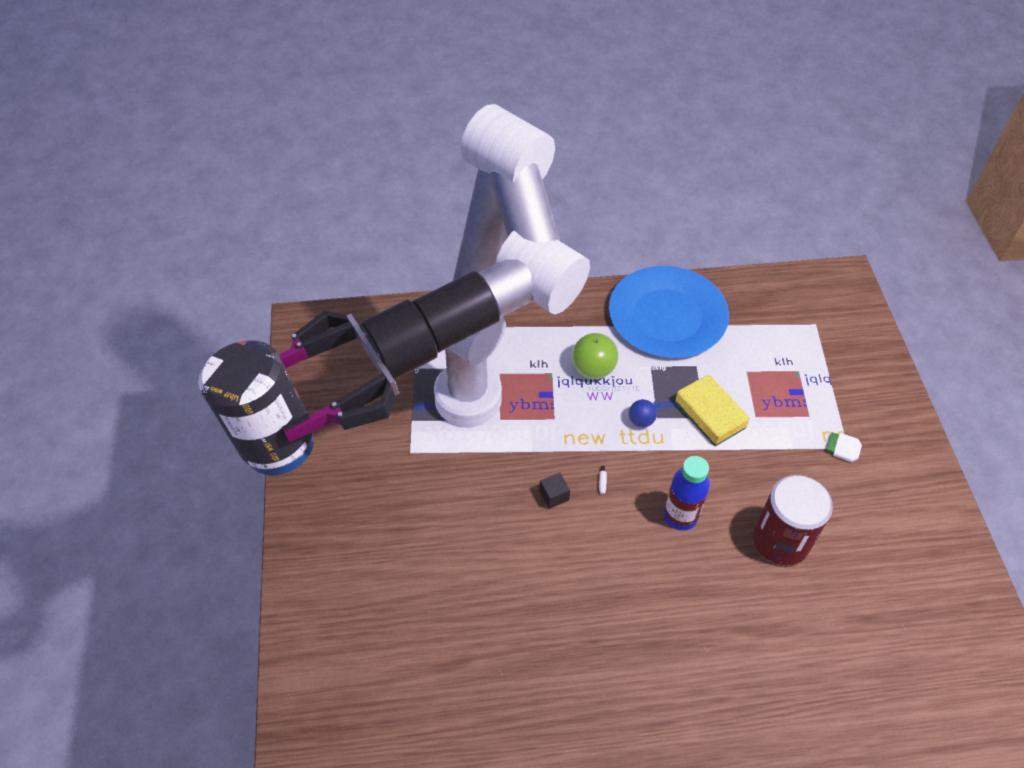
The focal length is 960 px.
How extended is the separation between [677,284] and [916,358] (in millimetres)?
972

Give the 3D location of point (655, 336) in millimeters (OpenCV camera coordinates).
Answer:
(214, -71, 1439)

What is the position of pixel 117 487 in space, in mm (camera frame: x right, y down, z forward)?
(-812, 213, 1983)

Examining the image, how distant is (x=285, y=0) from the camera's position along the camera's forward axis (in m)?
2.99

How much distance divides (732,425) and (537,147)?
1.628ft

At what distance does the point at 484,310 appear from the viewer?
1022 millimetres

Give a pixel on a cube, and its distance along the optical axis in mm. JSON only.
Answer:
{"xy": [554, 490], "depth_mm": 1257}

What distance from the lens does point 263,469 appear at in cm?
101.4

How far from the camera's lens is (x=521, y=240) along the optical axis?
1.04m

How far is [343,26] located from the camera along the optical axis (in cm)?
291.1

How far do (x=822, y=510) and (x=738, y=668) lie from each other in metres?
0.21

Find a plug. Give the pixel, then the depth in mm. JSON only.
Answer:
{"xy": [843, 447], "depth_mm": 1320}

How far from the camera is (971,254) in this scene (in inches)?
93.91

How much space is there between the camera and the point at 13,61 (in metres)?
2.80

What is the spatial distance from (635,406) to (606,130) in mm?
1508

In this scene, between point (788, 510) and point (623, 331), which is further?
point (623, 331)

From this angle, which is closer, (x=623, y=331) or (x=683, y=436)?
(x=683, y=436)

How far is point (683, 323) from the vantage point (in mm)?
1454

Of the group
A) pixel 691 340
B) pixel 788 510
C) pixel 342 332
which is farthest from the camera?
pixel 691 340
